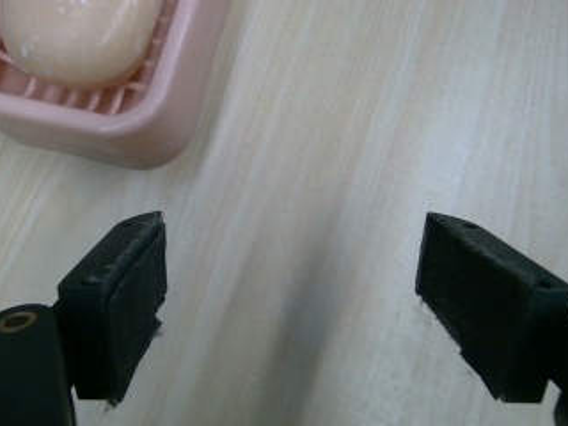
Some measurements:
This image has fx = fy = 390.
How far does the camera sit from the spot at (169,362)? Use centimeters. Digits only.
14.1
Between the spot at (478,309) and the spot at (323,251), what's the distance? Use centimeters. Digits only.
7.4
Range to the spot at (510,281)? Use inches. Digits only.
2.9
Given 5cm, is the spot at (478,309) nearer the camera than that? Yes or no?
no
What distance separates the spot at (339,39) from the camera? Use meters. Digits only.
0.167
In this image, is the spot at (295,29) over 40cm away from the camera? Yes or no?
no
